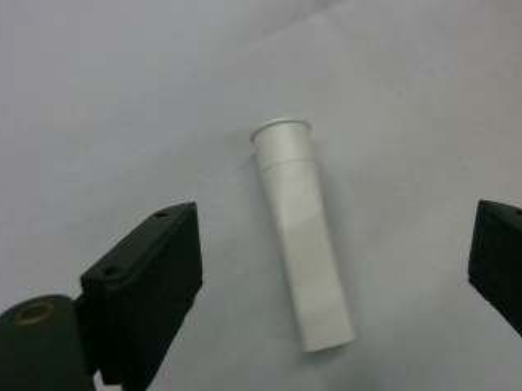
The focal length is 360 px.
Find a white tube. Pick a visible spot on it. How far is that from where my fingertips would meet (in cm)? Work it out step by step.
Where the fingertips would meet: at (338, 218), depth ~ 11.4 cm
White tube: at (281, 140), depth ~ 14.3 cm
Forward = object depth - fingertip depth = 14.3 - 11.4 = 2.9 cm
Right of the fingertips ~ -2.0 cm
Down from the fingertips ~ -2.9 cm
Distance = sqrt(forward**2 + right**2 + down**2) = sqrt(2.9**2 + (-2.0)**2 + (-2.9)**2) = 4.6 cm
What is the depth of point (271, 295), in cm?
15.0
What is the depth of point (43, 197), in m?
0.153
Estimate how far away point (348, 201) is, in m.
0.163
